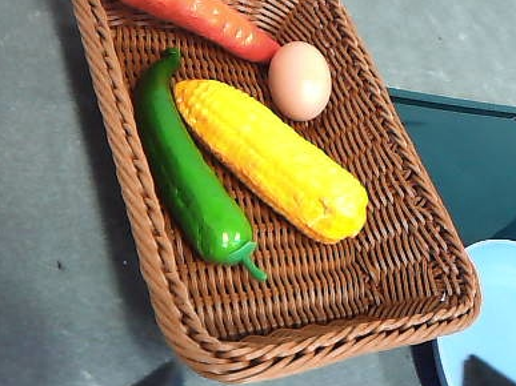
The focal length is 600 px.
<question>Which direction, right or left in the image, do you nudge the green pepper located at (215, 225) to move it farther from the pinkish-tan egg located at (298, 76)?</question>
<answer>Left.</answer>
<question>Measuring how far the pinkish-tan egg located at (298, 76) is from the green pepper located at (215, 225), with the tape's end hooked on the pinkish-tan egg located at (298, 76), which way does the tape run across the photo: left or right?</question>
<answer>Left.</answer>
<question>Ranking the objects by how close they appear to the image's bottom edge, closest first, does the corn rank above the green pepper located at (215, 225)?</question>
<answer>No.</answer>
<question>If you slide a sheet of paper up over the printed photo from its bottom edge, which of the corn or the pinkish-tan egg located at (298, 76) gets hidden first?</question>
<answer>The corn.</answer>
